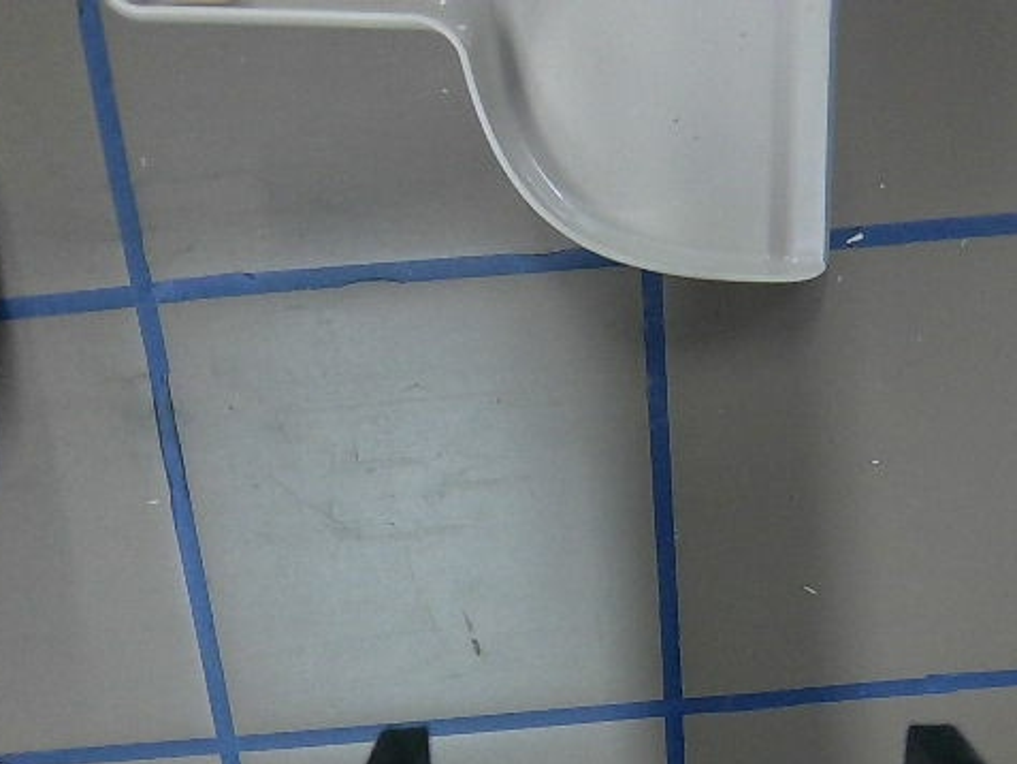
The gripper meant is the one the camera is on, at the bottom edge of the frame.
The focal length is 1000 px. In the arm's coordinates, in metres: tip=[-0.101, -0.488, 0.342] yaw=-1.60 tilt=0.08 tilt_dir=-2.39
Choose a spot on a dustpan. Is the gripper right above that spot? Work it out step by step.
Dustpan: at (659, 126)
Spot straight below the gripper: (598, 406)
Error right in the image ≈ 0.030 m
Error up in the image ≈ 0.128 m
Image right, in the arm's axes = (cos(yaw), sin(yaw)) = (cos(-1.60), sin(-1.60)) = (-0.029, -1.000)
Image up, in the arm's axes = (-sin(yaw), cos(yaw)) = (1.000, -0.029)
Move = error right × image right + error up × image up = 0.030 × (-0.029, -1.000) + 0.128 × (1.000, -0.029) = (0.127, -0.034) m
Target = tip + move = (-0.101, -0.488) + (0.127, -0.034) = (0.026, -0.522) m
Length of the move = √(0.127² + (-0.034)²) = 0.131 m
Lined up (within 0.02 m)? 0.131 ≥ 0.02, so no
